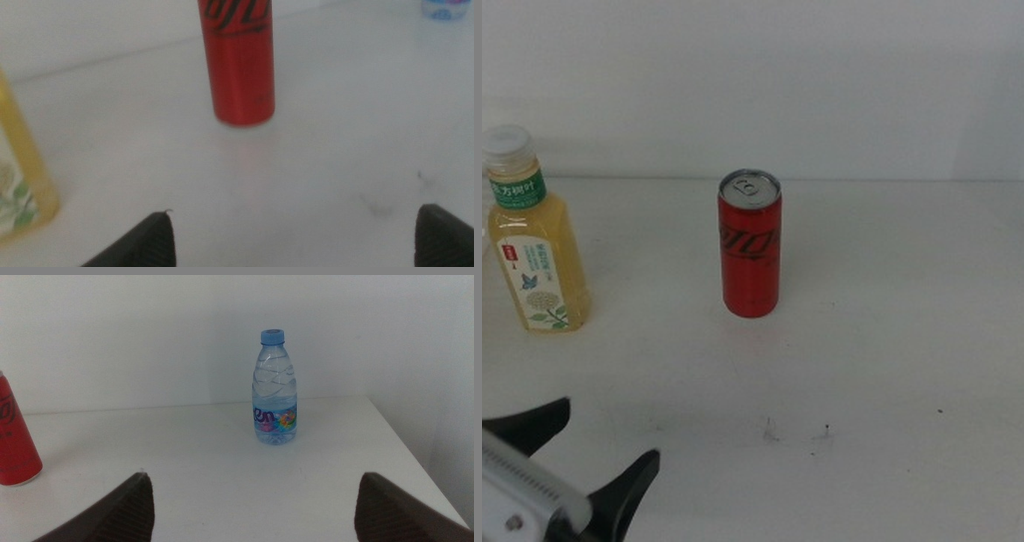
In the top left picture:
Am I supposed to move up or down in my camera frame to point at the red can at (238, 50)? Up
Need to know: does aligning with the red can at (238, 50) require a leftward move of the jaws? Yes
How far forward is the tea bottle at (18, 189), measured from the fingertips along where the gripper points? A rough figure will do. 0.12 meters
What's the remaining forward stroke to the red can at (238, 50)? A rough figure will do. 0.20 meters
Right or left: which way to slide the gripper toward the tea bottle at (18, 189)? Left
